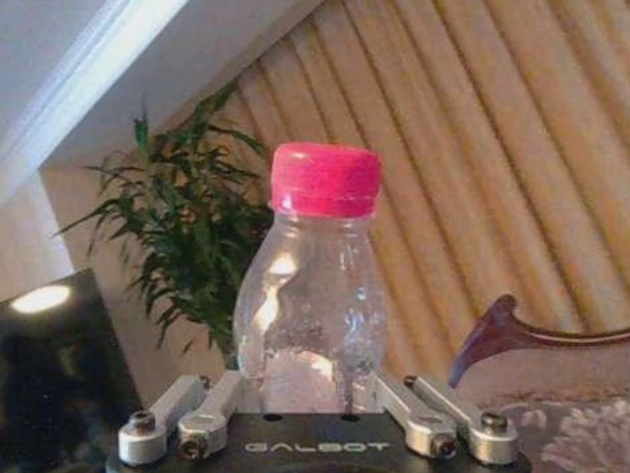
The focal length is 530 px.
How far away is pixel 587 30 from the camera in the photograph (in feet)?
6.249

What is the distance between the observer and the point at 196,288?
2.088 metres

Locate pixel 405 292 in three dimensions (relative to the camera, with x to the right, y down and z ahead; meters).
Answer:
(0.409, 0.257, 2.450)

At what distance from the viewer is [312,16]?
2508 millimetres

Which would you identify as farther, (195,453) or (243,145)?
(243,145)

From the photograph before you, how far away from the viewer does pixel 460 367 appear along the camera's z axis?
1.757 m

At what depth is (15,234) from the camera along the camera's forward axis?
2884 millimetres

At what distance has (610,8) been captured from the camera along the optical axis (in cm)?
185.5

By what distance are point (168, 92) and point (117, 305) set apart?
1.127 metres

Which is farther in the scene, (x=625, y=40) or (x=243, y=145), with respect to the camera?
(x=243, y=145)

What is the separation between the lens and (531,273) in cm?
212.2

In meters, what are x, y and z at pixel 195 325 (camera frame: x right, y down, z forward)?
(-0.684, 0.512, 2.956)

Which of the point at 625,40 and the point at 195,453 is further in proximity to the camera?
the point at 625,40

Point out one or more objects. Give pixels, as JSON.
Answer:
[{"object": "bottle", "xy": [309, 290]}]

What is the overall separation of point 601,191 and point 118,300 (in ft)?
7.363

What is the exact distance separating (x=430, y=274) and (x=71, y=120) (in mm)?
1792

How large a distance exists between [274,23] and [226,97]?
0.480 meters

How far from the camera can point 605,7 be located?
6.119ft
